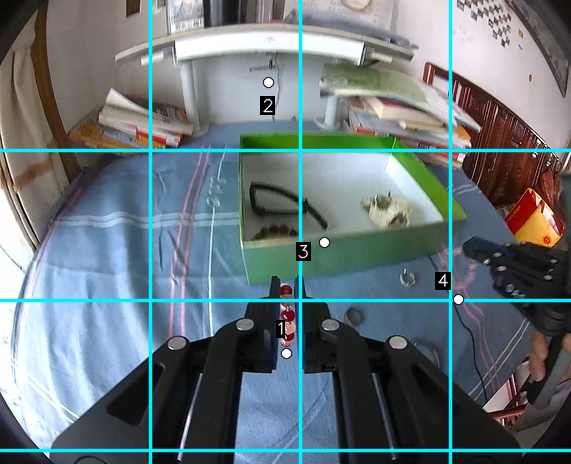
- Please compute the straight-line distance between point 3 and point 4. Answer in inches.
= 8.6
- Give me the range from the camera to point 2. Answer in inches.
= 18.8
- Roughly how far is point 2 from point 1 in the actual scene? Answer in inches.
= 22.6
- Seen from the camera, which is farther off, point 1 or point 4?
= point 4
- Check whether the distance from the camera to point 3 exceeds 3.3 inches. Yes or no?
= Yes.
